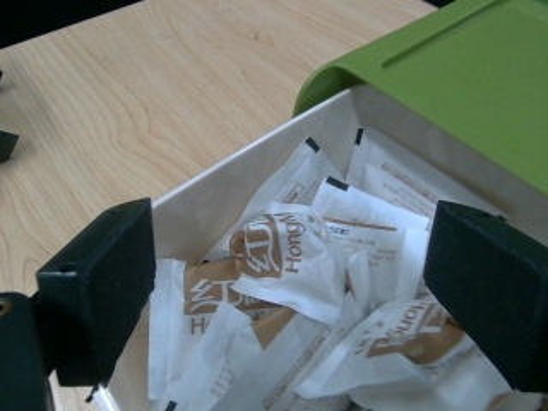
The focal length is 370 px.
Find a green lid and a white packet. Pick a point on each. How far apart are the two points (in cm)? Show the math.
Green lid: at (499, 67), depth ≈ 14.4 cm
White packet: at (290, 259), depth ≈ 12.9 cm
Gap across the image ≈ 11.0 cm
Depth gap = 14.4 - 12.9 = 1.5 cm
Total distance = √(gap across the image² + depth gap²) = √(11.0² + 1.5²) = 11.1 cm
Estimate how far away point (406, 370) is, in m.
0.101
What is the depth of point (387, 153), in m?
0.164
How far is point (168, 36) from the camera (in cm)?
38.0
